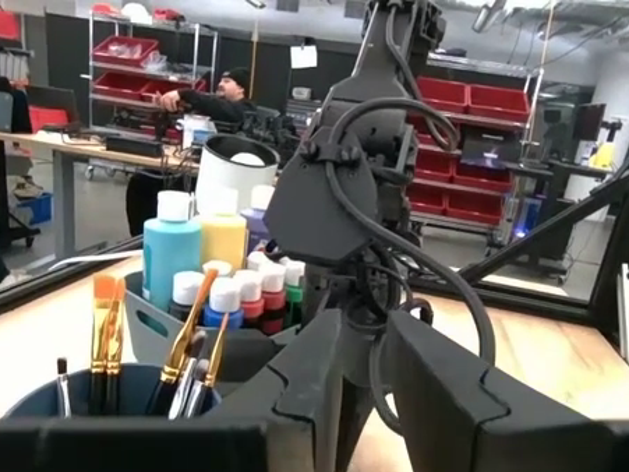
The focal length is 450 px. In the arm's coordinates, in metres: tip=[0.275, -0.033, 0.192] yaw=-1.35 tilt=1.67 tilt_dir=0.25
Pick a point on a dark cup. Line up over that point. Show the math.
Dark cup: pixel (38, 405)
Spot straight below the gripper: below the picture
Error right in the picture ≈ -0.119 m
Error up in the picture ≈ 0.069 m
Picture right, in the arm's axes = (cos(yaw), sin(yaw)) = (cos(-1.35), sin(-1.35)) = (0.219, -0.976)
Picture up, in the arm's axes = (-sin(yaw), cos(yaw)) = (0.976, 0.219)
Move = error right · picture right + error up · picture up = -0.119 · (0.219, -0.976) + 0.069 · (0.976, 0.219) = (0.041, 0.131) m
Goal = tip + move = (0.275, -0.033) + (0.041, 0.131) = (0.316, 0.098) m
Distance to move = √(0.041² + 0.131²) = 0.137 m
Lined up already (within 0.02 m)? 0.137 ≥ 0.02, so no
